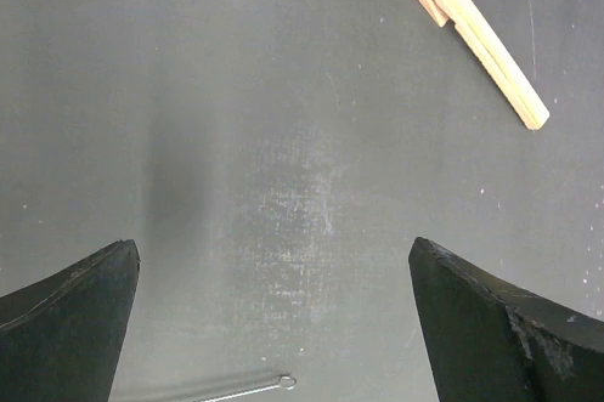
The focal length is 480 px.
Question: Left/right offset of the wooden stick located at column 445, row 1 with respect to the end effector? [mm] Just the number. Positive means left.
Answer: -90

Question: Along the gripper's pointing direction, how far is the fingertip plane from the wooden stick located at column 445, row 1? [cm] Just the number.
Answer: 15

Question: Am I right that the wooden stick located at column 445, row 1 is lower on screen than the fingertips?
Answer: no

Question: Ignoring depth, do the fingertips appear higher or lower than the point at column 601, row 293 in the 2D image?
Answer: higher

